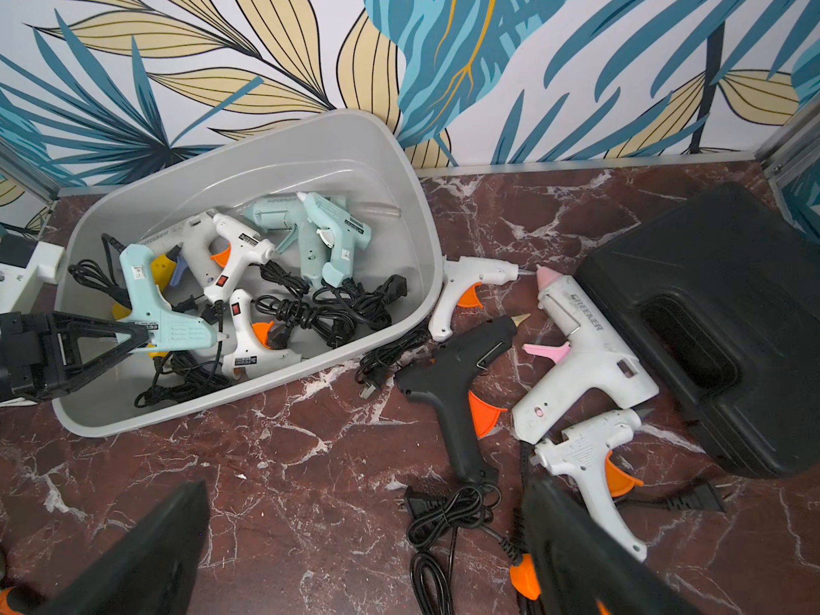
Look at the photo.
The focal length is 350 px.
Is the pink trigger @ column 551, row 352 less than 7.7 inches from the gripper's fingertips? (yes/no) no
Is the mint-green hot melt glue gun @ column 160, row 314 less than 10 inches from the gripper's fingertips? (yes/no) no
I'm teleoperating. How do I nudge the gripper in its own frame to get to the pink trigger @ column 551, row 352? 8.1 inches to the right / 5.0 inches down / 10.2 inches forward
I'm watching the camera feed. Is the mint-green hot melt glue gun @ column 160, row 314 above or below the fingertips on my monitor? above
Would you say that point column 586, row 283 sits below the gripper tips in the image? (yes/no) no
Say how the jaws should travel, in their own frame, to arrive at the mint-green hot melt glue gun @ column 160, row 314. 8.8 inches to the left / 3.6 inches down / 10.6 inches forward
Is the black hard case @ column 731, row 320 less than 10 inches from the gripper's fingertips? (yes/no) no
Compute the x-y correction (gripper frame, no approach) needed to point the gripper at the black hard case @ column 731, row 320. 13.5 inches to the right / 2.8 inches down
